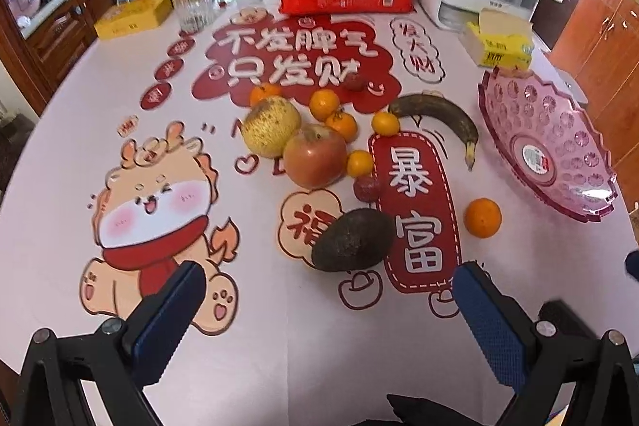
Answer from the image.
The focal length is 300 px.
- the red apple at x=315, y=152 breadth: 6.9 centimeters
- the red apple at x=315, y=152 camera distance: 29.4 centimeters
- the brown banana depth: 38.1 centimeters
